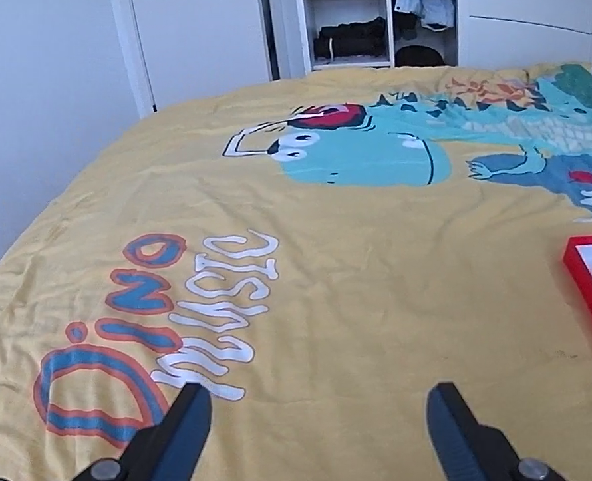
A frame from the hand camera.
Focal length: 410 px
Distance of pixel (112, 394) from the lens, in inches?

Relative to the camera, pixel (112, 394) sits at a depth of 15.0 inches.

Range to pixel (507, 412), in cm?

The depth of pixel (507, 412) is 31.5 centimeters.

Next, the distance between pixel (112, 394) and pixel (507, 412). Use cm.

The estimated distance from pixel (507, 412) to pixel (112, 394) is 39.8 centimeters.

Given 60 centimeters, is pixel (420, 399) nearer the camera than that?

Yes.

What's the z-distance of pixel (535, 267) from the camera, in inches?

From where the picture was taken, pixel (535, 267) is about 18.4 inches away.

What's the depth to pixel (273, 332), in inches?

The distance from the camera to pixel (273, 332) is 17.2 inches.

